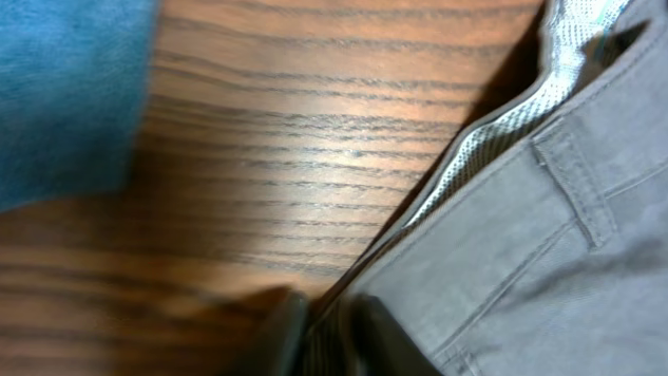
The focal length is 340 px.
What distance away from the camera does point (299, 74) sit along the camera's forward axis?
93mm

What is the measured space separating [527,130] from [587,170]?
23 mm

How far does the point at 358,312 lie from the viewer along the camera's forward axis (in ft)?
0.26

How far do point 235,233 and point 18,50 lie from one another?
63mm

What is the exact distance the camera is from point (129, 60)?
0.267ft

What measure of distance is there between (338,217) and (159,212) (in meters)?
0.05

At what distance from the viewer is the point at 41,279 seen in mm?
78

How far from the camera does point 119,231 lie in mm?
82

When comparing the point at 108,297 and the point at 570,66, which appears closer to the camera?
the point at 108,297

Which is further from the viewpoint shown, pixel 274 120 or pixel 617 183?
pixel 617 183

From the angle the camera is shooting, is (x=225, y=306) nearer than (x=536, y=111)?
Yes

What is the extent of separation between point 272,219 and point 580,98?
106 millimetres

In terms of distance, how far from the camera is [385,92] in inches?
3.91

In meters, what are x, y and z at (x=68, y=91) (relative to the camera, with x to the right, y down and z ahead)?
(-0.061, -0.022, 0.078)

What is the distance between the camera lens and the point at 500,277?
0.10 m

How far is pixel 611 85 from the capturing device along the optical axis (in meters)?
0.11

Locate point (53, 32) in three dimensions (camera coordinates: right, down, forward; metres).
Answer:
(-0.064, -0.035, 0.077)
